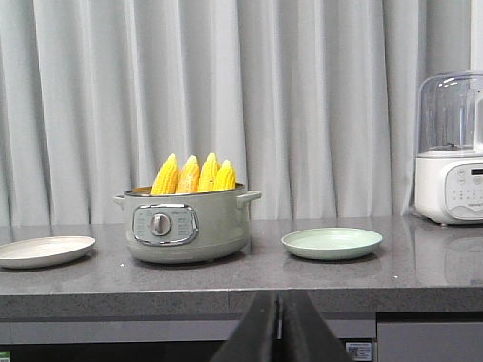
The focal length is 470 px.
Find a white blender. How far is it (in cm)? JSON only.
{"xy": [463, 181], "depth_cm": 110.1}
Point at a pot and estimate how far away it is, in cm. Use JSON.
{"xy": [181, 227], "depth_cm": 83.4}
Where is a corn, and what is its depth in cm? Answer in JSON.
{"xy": [166, 179], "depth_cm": 99.3}
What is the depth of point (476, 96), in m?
1.13
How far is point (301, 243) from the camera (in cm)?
96.8
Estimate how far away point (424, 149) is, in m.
1.26
